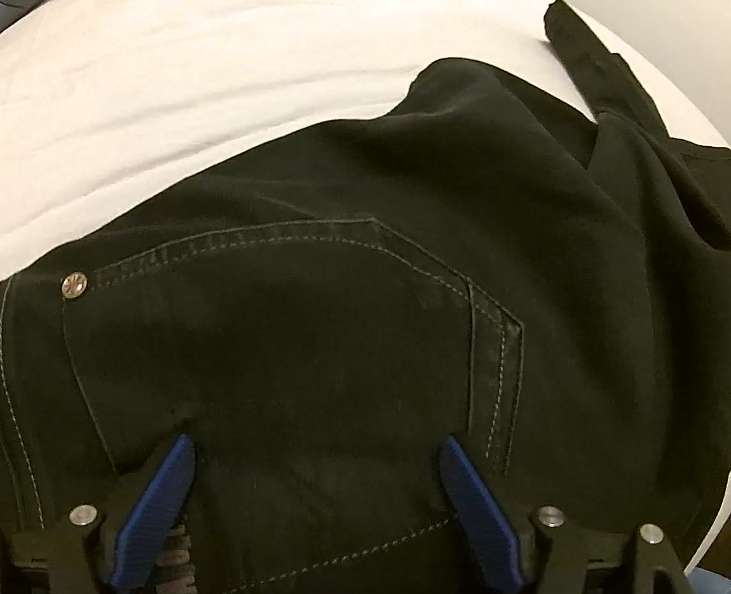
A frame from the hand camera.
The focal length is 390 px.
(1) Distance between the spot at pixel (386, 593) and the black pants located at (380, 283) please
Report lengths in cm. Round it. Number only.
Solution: 11
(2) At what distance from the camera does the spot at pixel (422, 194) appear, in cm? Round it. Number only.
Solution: 19
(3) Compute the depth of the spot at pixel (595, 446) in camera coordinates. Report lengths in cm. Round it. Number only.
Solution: 14
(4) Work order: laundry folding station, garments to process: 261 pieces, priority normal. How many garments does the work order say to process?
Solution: 261 pieces
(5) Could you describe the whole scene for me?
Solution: A dark, black-looking garment is spread over a white surface, with a stitched pocket facing the camera and some folds on the right. Two gripper fingers with blue pads come in from the bottom of the view. A pale grey area shows in the top right corner.
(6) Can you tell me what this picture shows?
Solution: It shows a dark garment with a stitched pocket lying on a white surface, with two blue-padded gripper fingers reaching in from the bottom edge.
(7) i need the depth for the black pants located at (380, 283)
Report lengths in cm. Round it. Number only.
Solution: 15
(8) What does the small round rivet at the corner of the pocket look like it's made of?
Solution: It looks like it's made of metal.
